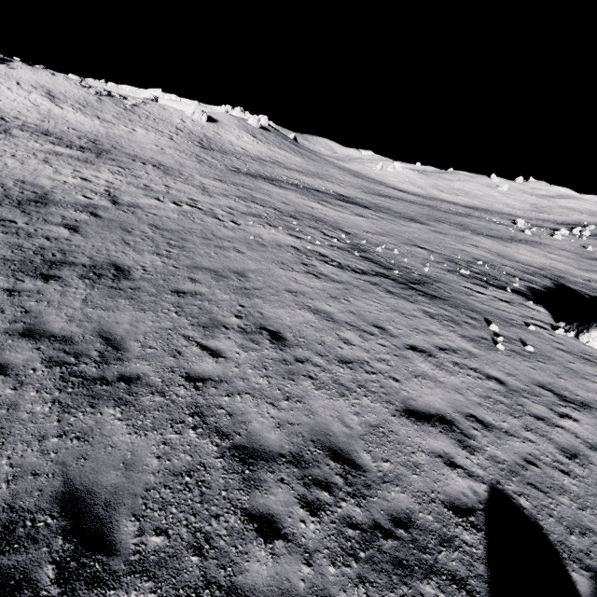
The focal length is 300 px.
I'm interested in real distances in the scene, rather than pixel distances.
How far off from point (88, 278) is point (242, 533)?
342 inches

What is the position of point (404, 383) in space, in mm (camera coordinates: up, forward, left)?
(-2386, 8344, -2959)

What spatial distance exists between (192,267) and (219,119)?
64.8m

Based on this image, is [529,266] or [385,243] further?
[529,266]

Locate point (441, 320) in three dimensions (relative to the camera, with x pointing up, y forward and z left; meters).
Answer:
(-0.92, 12.55, -6.02)

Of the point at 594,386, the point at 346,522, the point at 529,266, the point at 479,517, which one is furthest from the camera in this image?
the point at 529,266

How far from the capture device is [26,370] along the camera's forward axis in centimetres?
585

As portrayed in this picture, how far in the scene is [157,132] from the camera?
4253 cm

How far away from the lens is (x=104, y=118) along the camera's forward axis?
4006 centimetres

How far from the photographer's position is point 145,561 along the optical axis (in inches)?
148

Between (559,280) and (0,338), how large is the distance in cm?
3520

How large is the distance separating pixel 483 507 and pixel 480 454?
138cm

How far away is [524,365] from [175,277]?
42.4ft

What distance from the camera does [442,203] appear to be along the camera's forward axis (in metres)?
67.1

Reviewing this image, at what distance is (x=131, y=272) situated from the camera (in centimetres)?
1029

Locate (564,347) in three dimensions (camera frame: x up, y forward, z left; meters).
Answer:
(-2.12, 12.94, -11.54)

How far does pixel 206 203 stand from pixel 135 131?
29.5 meters

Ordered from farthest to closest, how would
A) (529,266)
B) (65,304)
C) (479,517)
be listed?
1. (529,266)
2. (65,304)
3. (479,517)

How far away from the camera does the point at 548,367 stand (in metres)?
10.9

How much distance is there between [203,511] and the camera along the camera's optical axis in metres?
4.43

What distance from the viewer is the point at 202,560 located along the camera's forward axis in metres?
3.92

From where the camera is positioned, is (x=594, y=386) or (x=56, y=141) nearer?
(x=594, y=386)
